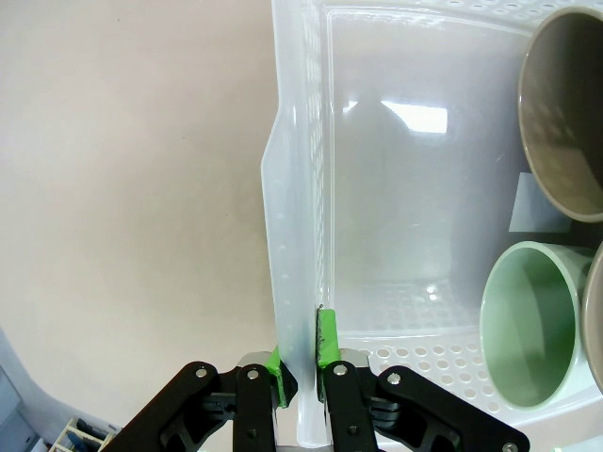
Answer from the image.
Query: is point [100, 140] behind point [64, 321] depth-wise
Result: no
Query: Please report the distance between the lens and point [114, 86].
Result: 7.1 inches.
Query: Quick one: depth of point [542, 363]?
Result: The camera is 5.6 inches from point [542, 363].
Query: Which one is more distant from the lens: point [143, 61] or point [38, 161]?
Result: Point [38, 161] is the more distant one.
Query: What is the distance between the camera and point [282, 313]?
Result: Roughly 4.2 inches from the viewpoint.
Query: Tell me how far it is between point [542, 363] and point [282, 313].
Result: About 5.9 inches apart.
